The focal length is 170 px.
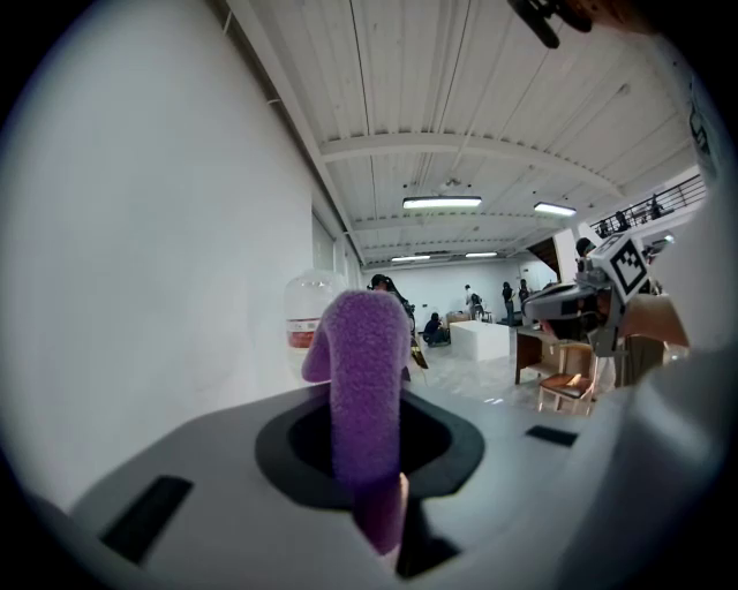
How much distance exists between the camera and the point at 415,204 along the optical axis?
7.032ft

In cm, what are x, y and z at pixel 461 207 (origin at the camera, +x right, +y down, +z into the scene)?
(173.7, -160.4, 277.8)

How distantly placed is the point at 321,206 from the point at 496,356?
148.08 inches

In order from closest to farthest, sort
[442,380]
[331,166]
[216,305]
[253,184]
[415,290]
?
[216,305]
[253,184]
[331,166]
[442,380]
[415,290]

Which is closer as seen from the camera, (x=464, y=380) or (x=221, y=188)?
(x=221, y=188)

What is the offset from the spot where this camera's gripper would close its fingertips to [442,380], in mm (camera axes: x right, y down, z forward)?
(1068, 1191, 2133)

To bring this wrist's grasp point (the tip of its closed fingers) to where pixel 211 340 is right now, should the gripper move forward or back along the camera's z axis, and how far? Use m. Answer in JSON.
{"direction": "forward", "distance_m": 0.395}

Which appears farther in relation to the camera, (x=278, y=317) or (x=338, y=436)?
(x=278, y=317)

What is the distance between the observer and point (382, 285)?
1914mm

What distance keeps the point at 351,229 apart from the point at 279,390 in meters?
2.79

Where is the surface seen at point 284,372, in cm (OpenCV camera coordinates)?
(-50.1, 47.2, 93.8)

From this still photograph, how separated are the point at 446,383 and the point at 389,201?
285.0 centimetres

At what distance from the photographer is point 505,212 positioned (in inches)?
110.64

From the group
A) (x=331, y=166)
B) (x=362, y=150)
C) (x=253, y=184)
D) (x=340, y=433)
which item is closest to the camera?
(x=340, y=433)

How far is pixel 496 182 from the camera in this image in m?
1.97

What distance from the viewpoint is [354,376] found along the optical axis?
0.224 feet

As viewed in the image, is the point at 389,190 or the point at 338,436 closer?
the point at 338,436

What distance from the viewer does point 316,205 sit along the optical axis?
2.04 meters

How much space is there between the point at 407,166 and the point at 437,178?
503 millimetres

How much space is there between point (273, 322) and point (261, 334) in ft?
0.44

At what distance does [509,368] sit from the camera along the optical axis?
6.878 ft

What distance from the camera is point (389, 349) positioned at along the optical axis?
71mm

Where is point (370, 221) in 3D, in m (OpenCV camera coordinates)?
(0.061, -1.377, 3.122)

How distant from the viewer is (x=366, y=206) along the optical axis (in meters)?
2.66

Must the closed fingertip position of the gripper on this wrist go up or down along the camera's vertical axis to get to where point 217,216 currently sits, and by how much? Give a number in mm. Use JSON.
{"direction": "up", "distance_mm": 384}

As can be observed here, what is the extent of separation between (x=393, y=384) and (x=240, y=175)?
1.10 metres

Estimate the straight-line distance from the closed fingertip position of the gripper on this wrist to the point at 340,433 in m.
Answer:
0.05
